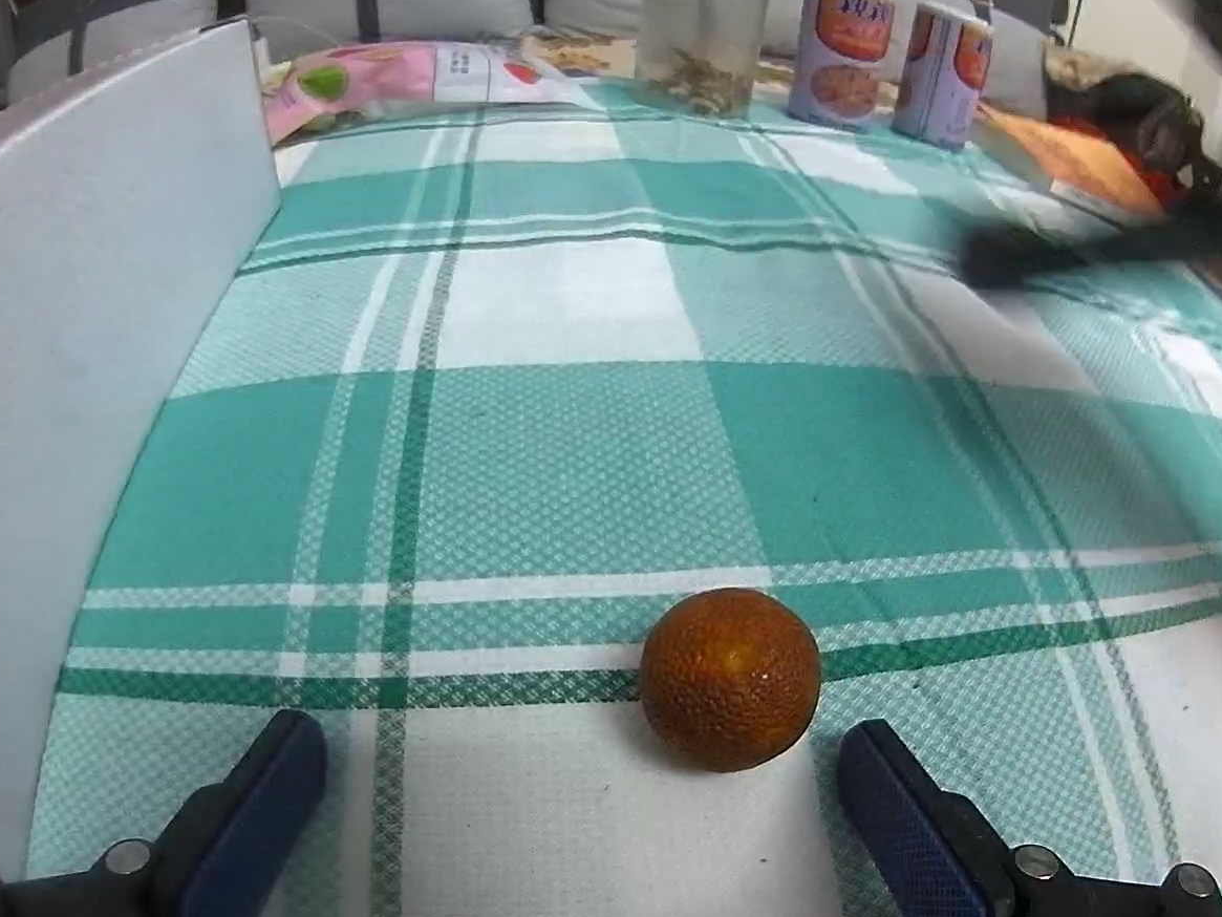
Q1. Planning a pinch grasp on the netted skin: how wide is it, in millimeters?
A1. 32 millimetres

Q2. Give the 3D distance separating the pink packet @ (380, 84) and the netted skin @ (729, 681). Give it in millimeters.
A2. 401 millimetres

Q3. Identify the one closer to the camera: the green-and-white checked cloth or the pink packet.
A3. the green-and-white checked cloth

